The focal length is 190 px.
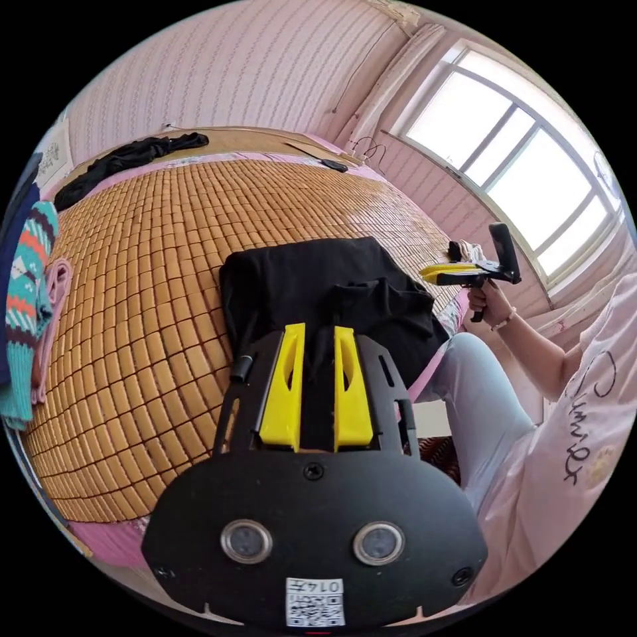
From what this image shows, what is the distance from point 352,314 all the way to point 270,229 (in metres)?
0.302

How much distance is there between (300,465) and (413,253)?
2.619 ft

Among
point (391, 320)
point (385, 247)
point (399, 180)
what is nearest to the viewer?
point (391, 320)

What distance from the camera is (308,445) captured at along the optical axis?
0.763ft

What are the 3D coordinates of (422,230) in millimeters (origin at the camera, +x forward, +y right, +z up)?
(896, 581, 537)

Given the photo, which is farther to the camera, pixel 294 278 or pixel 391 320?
pixel 391 320

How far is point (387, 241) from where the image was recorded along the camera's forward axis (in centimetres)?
61.9

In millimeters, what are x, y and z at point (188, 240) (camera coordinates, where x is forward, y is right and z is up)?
(317, -285, 181)

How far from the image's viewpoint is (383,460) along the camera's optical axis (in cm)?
4.8

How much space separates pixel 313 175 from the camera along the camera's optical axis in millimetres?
722

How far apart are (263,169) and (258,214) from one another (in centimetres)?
38.1

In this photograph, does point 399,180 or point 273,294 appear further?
point 399,180

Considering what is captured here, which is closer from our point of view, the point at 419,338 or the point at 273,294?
the point at 273,294

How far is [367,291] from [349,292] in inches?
1.81

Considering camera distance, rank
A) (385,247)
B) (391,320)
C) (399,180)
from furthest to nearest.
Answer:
(399,180) > (385,247) > (391,320)

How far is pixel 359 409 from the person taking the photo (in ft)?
0.232

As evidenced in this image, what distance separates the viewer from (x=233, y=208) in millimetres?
418

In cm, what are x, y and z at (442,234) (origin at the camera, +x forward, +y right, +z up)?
(105.9, 85.6, 63.4)

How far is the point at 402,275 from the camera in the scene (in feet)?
1.548

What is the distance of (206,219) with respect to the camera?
1.187ft

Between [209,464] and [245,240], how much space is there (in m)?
0.429

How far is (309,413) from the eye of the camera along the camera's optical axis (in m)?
0.247

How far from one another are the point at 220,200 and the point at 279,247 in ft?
0.982
